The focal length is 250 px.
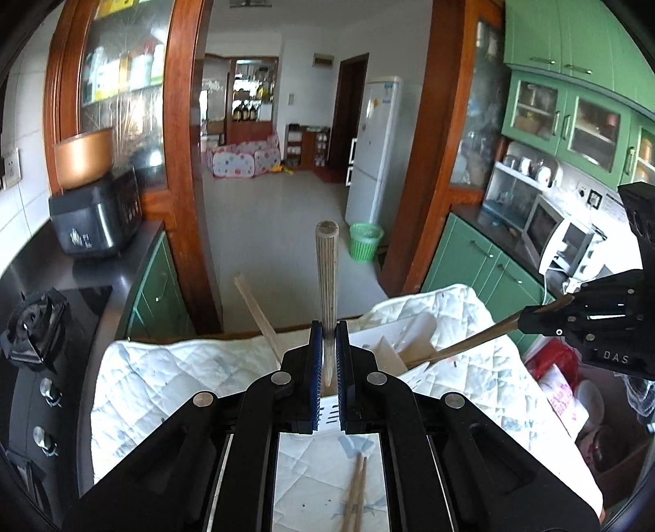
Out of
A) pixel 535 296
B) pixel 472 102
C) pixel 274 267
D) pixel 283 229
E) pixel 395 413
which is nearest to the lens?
pixel 395 413

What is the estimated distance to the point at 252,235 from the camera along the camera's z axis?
2216mm

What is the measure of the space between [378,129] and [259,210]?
5.047 feet

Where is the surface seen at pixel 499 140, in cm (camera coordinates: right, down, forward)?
(99.3, -72.8, 110.3)

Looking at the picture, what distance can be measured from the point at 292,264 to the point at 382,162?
3.423 feet

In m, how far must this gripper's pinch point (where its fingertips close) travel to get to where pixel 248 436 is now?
0.08

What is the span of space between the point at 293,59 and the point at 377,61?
1.66 m

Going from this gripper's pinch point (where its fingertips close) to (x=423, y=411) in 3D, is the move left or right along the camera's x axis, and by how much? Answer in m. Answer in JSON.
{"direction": "right", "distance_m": 0.030}

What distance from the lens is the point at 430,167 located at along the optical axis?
1157 mm

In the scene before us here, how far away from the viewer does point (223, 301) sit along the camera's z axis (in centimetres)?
152.9

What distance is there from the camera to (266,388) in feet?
0.23

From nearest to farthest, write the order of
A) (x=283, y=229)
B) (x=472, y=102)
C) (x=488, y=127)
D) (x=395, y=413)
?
(x=395, y=413) < (x=472, y=102) < (x=488, y=127) < (x=283, y=229)

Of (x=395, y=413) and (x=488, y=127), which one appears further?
(x=488, y=127)

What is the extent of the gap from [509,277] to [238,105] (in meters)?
4.76

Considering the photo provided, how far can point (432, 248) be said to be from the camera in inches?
54.54

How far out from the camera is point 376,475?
23.8cm

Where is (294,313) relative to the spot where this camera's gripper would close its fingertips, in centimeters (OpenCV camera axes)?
(-22.0, 26.7, 141.5)

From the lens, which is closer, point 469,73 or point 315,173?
point 469,73

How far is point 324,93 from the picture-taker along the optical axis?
11.639ft

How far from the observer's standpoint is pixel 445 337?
1.439 feet

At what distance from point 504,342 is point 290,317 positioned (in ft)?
4.12

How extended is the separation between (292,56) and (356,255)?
11.829 ft

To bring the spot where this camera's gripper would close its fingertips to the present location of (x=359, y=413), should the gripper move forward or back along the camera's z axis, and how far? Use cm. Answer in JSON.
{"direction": "back", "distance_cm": 6.5}

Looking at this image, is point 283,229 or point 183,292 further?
point 283,229

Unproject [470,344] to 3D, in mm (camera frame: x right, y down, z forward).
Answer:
(156, 89, 239)

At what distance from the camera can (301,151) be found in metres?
3.96

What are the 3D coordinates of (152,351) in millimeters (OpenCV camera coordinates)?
(-303, 147, 332)
